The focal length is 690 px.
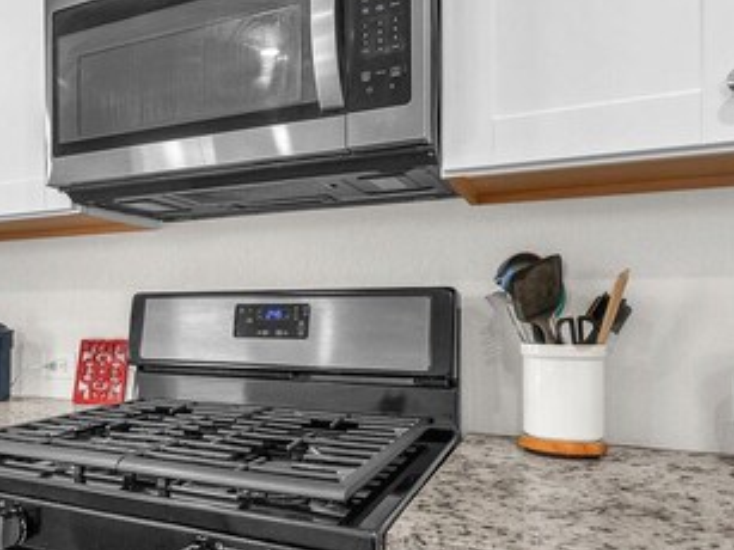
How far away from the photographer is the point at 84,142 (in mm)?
1390

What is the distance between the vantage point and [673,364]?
1362 millimetres

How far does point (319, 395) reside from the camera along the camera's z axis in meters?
1.44

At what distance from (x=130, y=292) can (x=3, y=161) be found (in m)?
0.46

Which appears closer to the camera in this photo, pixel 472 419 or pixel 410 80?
pixel 410 80

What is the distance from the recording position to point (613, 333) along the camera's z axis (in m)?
1.35

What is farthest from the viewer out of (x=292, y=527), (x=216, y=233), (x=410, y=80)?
(x=216, y=233)

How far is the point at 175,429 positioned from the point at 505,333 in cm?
68

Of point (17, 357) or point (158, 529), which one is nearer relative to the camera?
point (158, 529)

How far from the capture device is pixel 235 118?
4.18 feet

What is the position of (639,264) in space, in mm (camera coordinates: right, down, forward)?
(485, -12, 1392)

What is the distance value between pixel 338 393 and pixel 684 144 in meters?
0.74

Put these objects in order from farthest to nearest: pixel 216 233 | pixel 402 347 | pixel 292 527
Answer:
pixel 216 233 → pixel 402 347 → pixel 292 527

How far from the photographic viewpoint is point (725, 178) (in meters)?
1.32

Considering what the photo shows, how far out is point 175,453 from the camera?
1007 mm

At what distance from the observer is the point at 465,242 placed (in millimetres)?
1493

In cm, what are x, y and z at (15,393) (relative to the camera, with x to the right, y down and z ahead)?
(-102, 34, 184)

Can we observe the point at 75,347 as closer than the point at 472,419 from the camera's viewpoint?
No

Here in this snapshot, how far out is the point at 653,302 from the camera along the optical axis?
4.52ft

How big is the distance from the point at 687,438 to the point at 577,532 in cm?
61

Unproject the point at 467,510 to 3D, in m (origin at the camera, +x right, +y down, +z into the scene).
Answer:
(0.12, 0.30, 0.89)

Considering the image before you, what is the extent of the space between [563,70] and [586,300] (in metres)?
0.45

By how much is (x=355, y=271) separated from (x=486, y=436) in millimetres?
448
